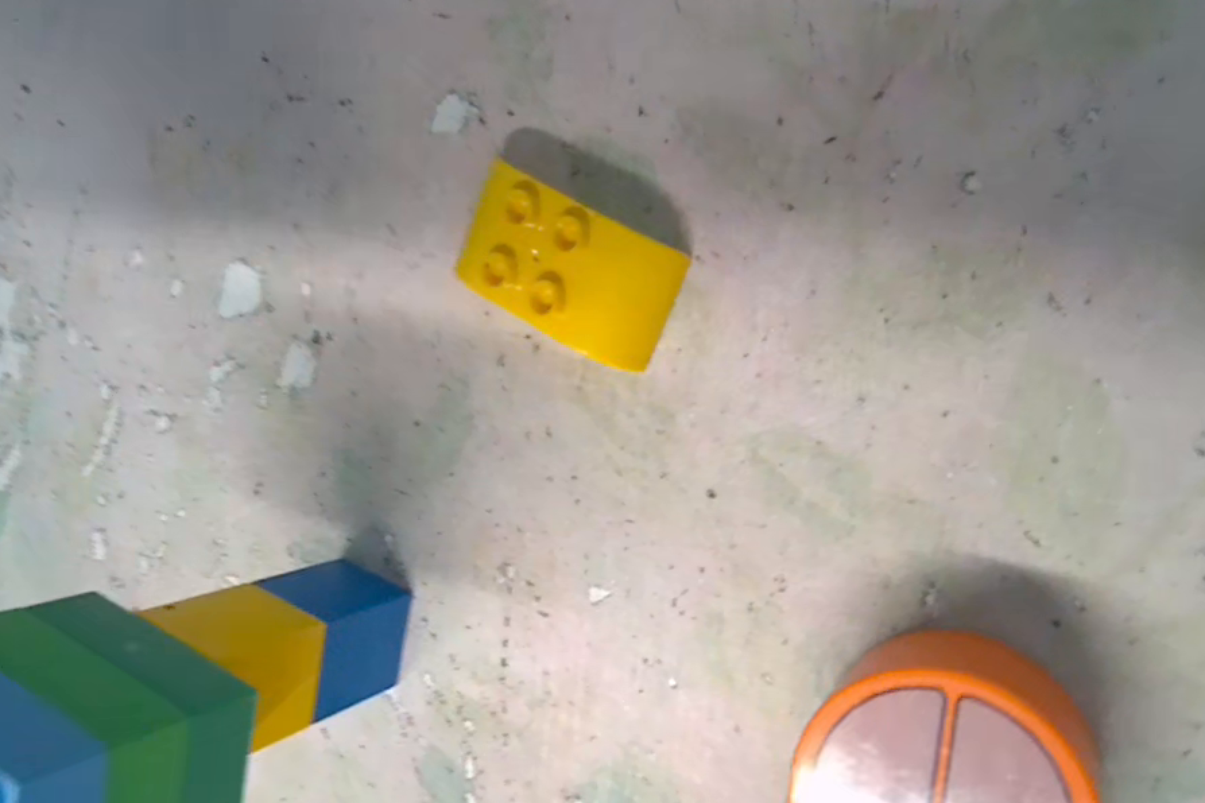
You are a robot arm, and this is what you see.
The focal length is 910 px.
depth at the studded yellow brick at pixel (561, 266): 23.2 cm
